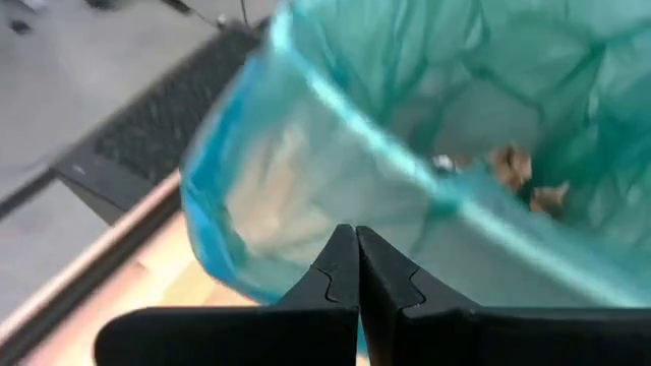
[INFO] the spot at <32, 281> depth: 1041 millimeters.
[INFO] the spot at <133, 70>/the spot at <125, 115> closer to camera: The spot at <125, 115>.
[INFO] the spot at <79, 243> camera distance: 1123 millimeters.
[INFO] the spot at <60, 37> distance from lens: 1667 millimeters.
